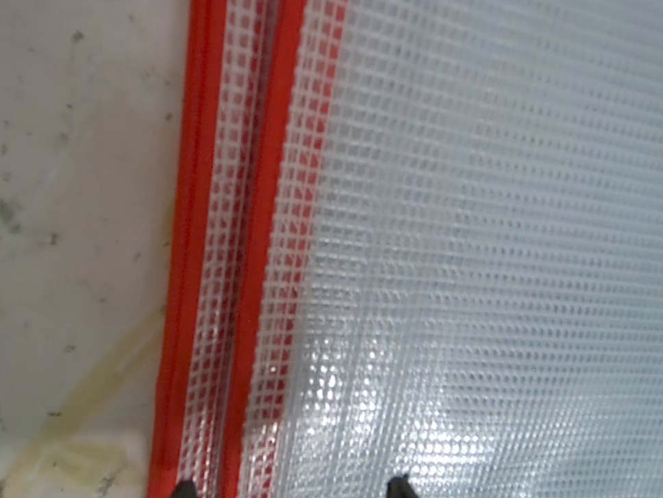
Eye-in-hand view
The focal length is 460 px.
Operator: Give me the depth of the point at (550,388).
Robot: 142 millimetres.
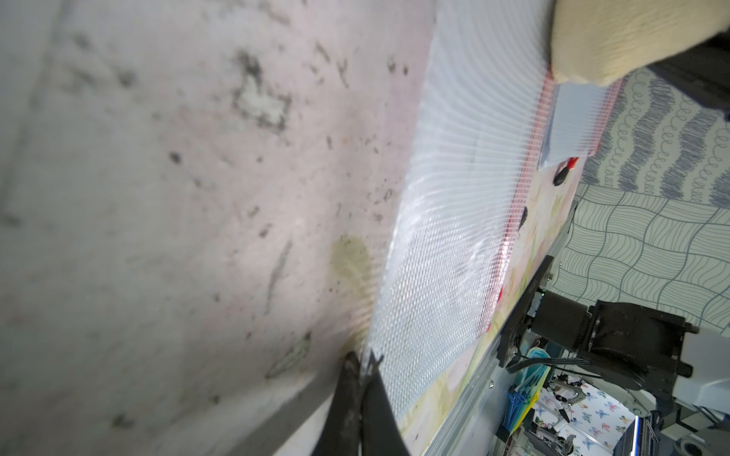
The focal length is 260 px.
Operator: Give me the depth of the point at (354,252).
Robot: 78 millimetres.
